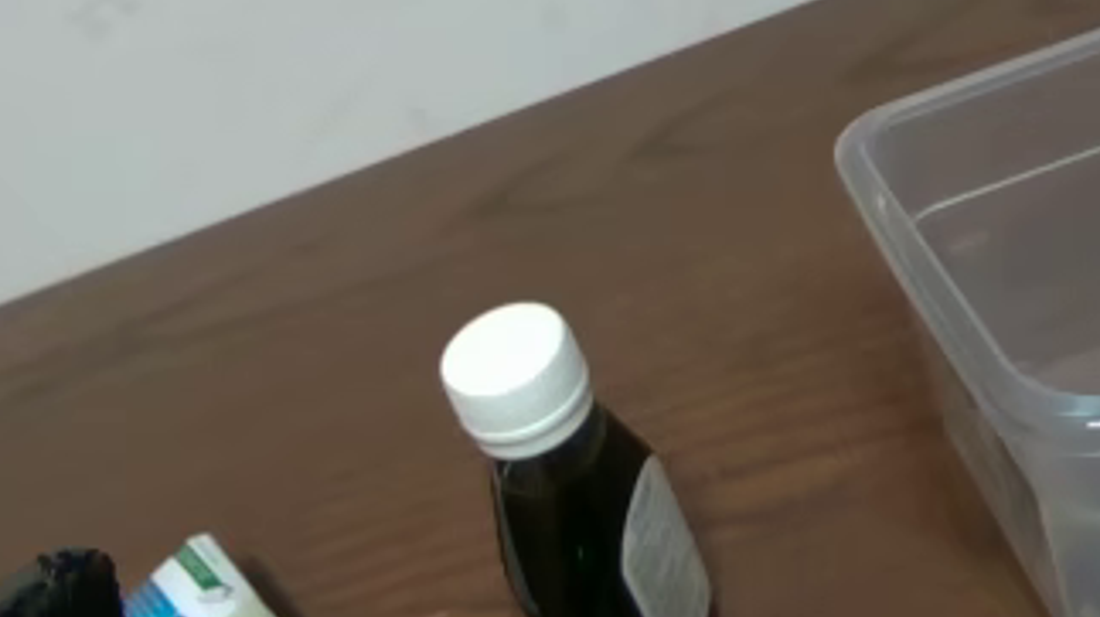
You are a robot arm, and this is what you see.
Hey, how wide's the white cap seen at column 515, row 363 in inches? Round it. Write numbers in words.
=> One inch.
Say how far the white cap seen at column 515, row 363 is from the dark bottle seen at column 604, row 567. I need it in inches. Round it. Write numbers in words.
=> Two inches.
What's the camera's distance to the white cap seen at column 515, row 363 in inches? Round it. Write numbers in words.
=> Nine inches.
